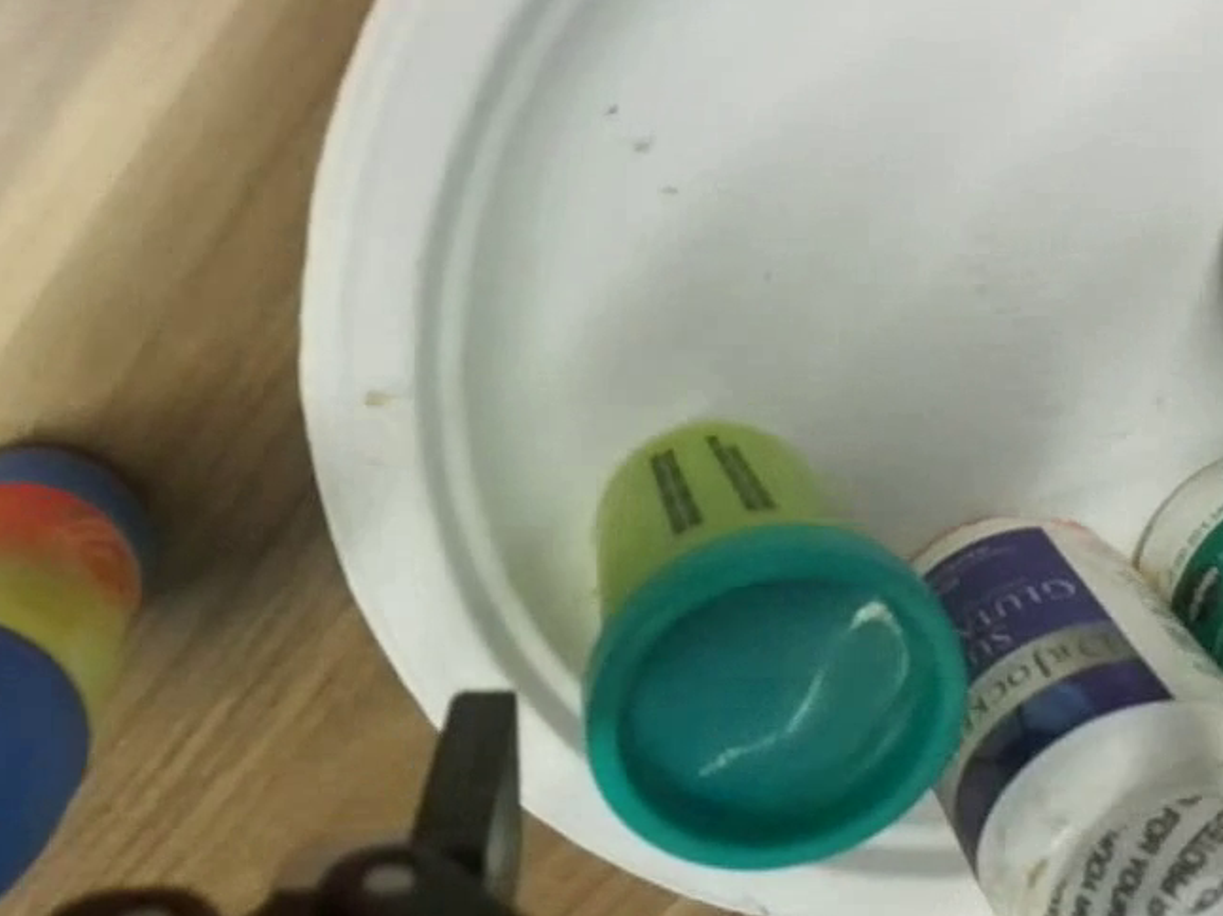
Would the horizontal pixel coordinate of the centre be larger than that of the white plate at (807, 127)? No.
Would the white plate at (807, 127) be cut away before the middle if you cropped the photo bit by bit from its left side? No.
